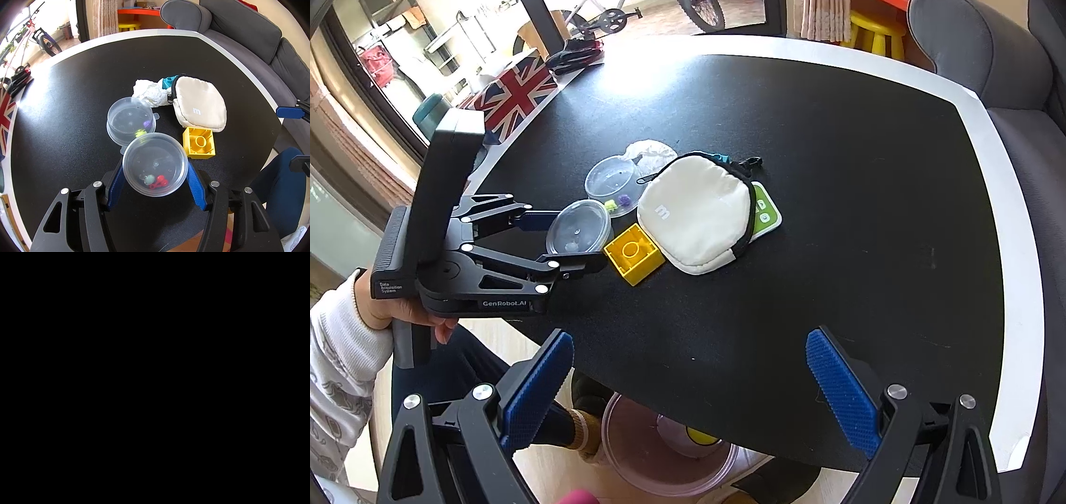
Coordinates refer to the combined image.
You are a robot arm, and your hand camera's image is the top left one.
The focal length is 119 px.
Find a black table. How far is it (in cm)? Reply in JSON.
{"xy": [58, 136], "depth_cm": 12.6}
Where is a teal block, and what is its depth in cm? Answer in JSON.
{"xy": [168, 81], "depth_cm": 15.8}
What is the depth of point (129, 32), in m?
0.30
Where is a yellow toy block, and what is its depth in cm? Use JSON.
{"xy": [199, 142], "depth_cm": 12.6}
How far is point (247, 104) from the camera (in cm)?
19.7
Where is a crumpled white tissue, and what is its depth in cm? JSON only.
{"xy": [148, 92], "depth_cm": 13.4}
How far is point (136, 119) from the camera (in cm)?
12.4
